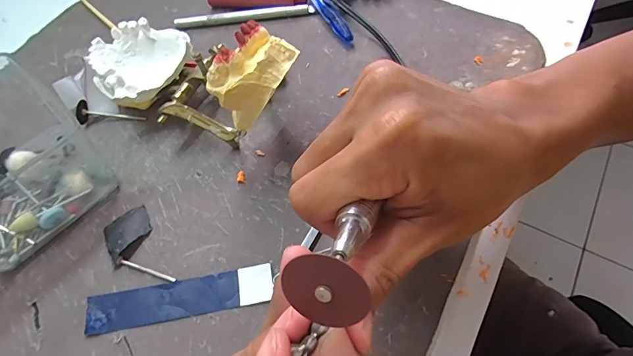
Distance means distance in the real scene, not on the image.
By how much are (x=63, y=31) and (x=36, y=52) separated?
3.0 cm

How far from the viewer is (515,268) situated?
0.504 metres

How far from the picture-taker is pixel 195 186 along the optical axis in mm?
255

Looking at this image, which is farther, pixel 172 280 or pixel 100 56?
pixel 100 56

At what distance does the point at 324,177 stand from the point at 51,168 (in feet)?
0.700

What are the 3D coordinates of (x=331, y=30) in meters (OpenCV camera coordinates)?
(0.012, -0.122, 0.320)

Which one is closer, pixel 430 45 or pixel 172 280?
pixel 172 280

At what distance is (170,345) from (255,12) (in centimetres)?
26.4

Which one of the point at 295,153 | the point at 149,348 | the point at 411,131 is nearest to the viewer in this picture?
the point at 411,131

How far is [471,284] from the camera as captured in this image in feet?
0.709

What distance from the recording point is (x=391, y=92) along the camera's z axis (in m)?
0.142

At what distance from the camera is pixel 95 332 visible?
8.24 inches

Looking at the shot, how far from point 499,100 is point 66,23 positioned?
0.367 metres

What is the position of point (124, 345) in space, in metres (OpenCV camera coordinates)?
(-0.102, 0.089, 0.206)

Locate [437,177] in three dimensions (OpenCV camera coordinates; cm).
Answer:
(4.3, 0.0, 13.9)

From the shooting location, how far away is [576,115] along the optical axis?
190 mm

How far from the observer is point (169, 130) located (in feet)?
0.918

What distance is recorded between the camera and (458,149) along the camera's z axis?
14.0cm

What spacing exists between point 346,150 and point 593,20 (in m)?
1.546

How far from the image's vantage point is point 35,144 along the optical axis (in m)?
0.265

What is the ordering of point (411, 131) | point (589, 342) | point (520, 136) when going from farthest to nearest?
point (589, 342) > point (520, 136) > point (411, 131)

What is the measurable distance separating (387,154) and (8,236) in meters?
0.234

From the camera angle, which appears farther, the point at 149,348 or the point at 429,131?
the point at 149,348
